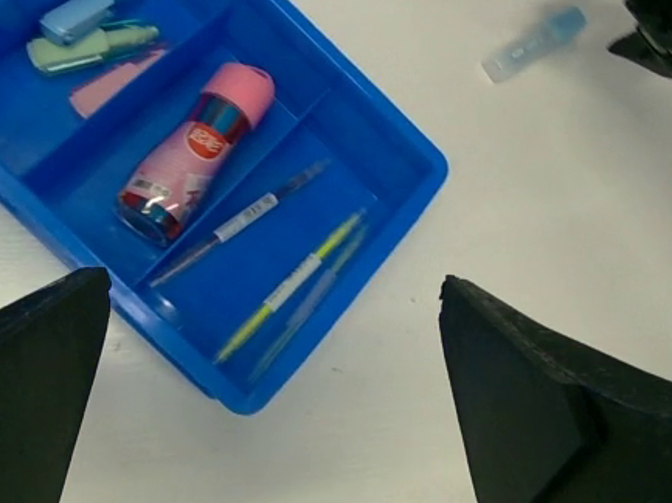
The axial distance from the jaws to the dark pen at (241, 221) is 6.7in.
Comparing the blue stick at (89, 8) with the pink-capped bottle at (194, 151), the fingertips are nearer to the pink-capped bottle.
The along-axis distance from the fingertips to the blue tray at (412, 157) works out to 7.6in.
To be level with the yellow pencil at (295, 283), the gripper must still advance 5.5in.
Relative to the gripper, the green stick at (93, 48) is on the left.
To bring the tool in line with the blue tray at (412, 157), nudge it right.
